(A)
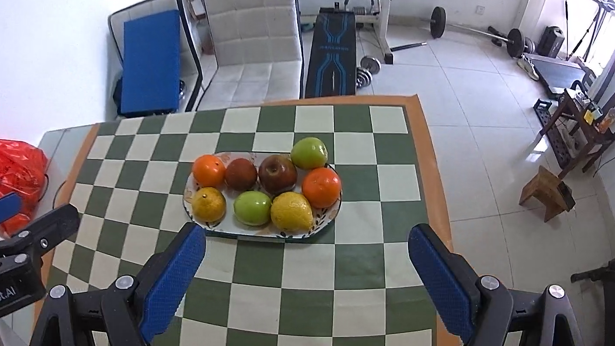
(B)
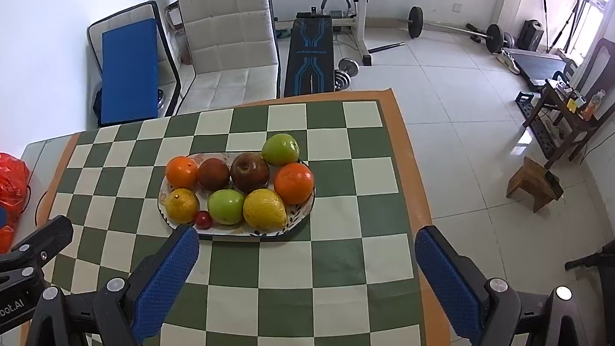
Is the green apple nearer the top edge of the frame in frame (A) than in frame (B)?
No
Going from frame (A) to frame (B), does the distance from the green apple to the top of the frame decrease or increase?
Decrease
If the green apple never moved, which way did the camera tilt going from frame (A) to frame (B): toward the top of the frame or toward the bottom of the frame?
Toward the bottom of the frame
